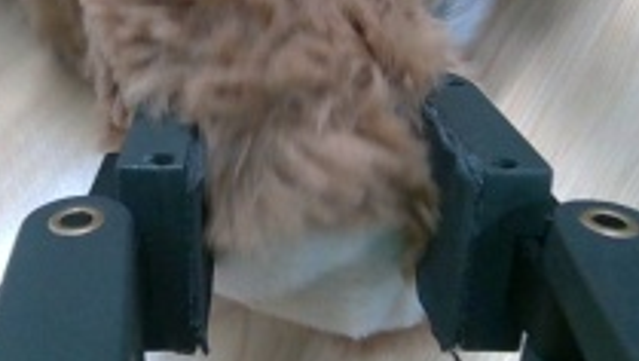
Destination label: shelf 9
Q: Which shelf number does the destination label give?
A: Shelf 9
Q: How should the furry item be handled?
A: Squeeze it gently, since it looks soft and could be pulled out of shape.
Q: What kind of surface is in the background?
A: It is a light surface that looks like wood grain.
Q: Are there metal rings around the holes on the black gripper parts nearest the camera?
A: Yes, there are.
Q: distance from camera to the furry paw at (x=273, y=22) in cm?
A: 8.8 cm
Q: Find the distance between pixel (x=521, y=224) and the camera. Answer in cm.
A: 8.2 cm
